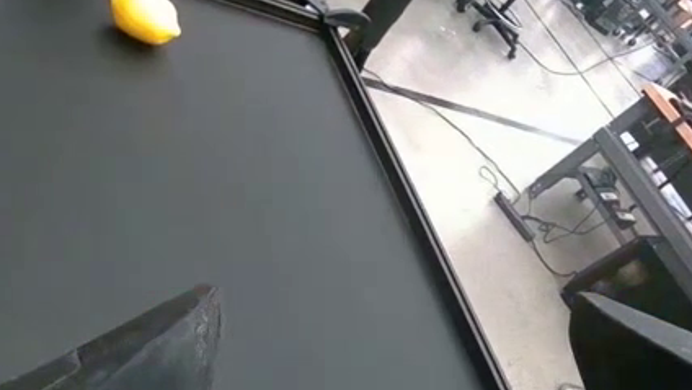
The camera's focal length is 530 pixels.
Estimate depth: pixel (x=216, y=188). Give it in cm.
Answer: 52.6 cm from the camera.
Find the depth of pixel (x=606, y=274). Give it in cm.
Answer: Close to 242.2 cm.
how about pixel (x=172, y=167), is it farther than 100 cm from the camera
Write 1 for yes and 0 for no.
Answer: 0
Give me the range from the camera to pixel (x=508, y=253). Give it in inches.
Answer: Close to 98.5 in.
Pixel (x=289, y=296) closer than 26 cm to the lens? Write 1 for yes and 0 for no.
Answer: 0
